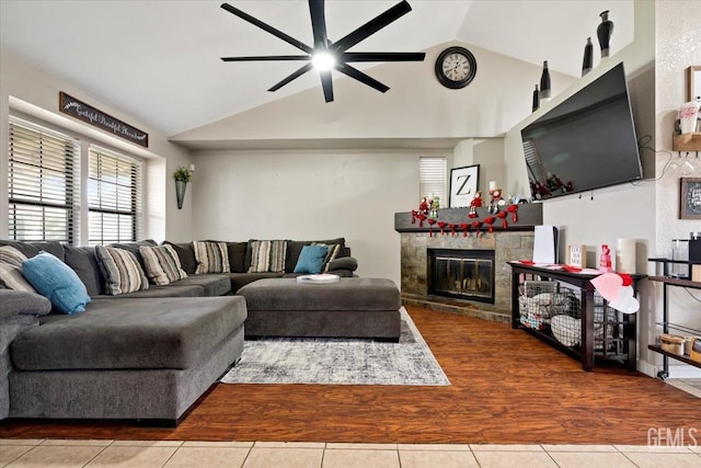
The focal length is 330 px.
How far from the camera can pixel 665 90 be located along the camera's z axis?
2.24 metres

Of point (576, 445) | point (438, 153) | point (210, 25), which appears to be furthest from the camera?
point (438, 153)

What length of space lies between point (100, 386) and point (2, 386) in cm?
43

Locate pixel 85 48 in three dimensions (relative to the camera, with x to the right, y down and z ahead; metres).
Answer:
(-2.21, -1.55, 2.78)

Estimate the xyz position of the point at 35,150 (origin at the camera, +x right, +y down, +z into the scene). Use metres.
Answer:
(-2.85, -0.75, 3.02)

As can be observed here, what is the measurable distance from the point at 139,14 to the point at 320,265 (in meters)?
2.96

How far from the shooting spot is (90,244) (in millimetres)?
3676

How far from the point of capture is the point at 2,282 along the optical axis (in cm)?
189

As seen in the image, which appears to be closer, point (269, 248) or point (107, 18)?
point (107, 18)

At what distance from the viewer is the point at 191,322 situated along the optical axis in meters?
1.70

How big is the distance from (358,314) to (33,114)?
3391 millimetres

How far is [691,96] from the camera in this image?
7.25 ft

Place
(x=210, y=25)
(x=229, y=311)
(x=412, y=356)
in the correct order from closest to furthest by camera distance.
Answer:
(x=229, y=311) < (x=412, y=356) < (x=210, y=25)

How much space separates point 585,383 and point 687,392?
1.77 ft

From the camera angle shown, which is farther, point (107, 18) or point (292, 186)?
point (292, 186)

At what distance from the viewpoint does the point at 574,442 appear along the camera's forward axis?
154 cm

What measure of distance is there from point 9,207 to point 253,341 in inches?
89.9

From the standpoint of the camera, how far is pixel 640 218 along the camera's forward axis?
2.35 metres

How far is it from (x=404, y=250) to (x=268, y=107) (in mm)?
2743

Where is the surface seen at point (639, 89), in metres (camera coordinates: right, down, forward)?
(2.06, -1.03, 2.37)

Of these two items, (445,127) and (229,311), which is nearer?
(229,311)

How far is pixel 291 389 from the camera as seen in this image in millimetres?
2020

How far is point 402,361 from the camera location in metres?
2.46
